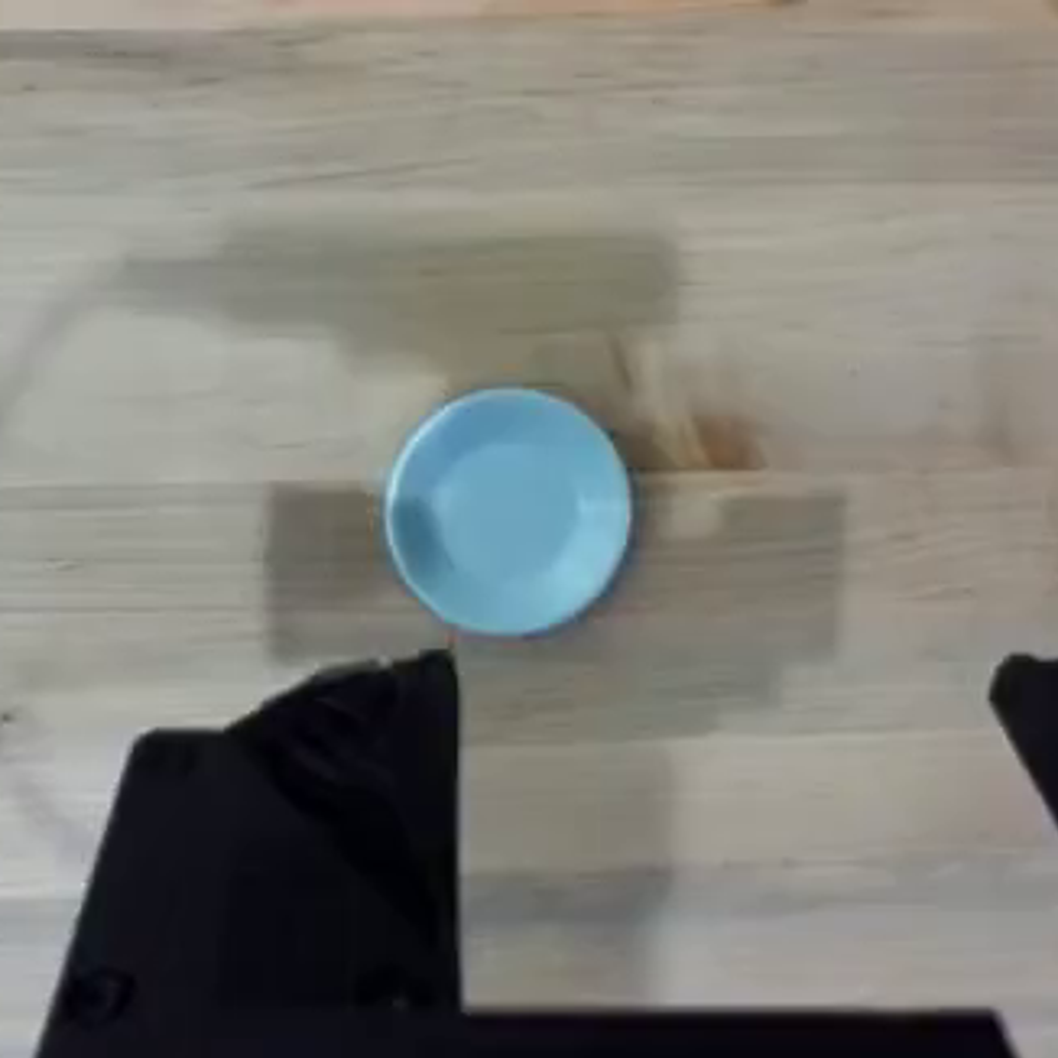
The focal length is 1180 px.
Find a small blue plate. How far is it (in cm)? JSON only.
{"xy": [511, 514], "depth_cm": 38.7}
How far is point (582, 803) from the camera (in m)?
0.411
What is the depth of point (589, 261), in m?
0.381
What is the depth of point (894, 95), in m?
0.379
